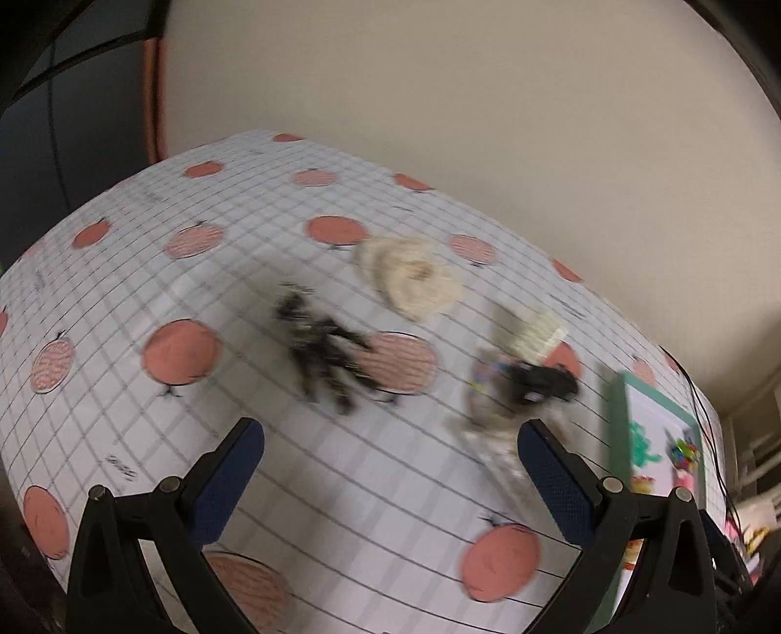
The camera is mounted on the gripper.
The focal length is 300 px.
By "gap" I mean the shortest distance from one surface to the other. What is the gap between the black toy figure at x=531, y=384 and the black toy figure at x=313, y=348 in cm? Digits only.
10.7
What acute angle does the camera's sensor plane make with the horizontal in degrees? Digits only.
42
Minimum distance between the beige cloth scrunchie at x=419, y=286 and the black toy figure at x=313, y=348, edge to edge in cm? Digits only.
5.7
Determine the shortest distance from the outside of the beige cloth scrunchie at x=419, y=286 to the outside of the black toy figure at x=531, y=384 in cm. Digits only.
7.7
